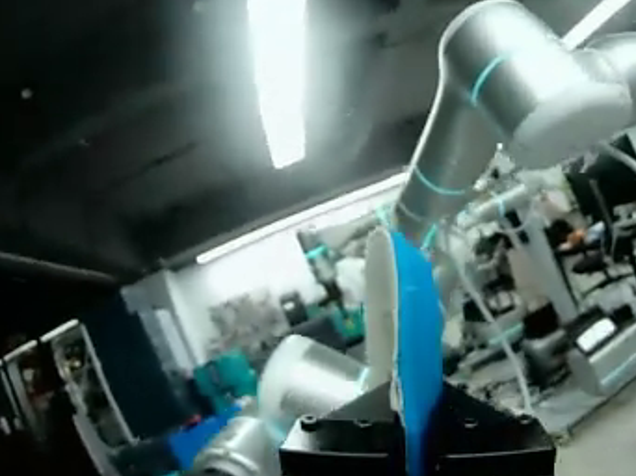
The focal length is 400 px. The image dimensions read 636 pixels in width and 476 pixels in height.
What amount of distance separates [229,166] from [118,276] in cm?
255.3

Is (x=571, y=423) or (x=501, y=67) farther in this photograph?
(x=571, y=423)

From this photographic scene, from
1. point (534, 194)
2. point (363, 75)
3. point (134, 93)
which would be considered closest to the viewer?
point (534, 194)

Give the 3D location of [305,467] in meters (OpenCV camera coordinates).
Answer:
(-0.005, 0.049, 0.076)

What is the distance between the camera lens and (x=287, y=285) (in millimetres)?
5524

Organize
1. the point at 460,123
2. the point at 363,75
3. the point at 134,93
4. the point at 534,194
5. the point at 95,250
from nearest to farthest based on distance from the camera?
the point at 460,123, the point at 534,194, the point at 134,93, the point at 363,75, the point at 95,250

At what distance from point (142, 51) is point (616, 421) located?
368.5 cm

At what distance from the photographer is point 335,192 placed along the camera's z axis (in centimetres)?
517.6

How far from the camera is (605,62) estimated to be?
0.959ft

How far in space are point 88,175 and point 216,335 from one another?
286.2cm

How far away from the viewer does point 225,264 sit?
5.628 m

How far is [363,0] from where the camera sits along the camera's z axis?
2.682m

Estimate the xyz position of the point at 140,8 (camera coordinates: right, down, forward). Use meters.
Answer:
(-1.305, -1.499, 2.143)

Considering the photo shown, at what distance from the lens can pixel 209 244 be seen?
5321 millimetres

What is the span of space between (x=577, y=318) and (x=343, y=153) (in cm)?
398.8

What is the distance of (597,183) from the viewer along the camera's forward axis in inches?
65.39

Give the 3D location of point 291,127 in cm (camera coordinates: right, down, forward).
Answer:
(-25.3, -92.3, 324.4)

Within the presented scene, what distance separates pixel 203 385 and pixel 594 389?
194.2 cm

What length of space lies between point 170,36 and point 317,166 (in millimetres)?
3026

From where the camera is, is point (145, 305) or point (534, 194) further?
point (145, 305)

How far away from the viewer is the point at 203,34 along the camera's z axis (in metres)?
2.612

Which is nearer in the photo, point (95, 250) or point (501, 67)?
point (501, 67)

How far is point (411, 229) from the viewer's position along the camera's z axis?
1.628ft
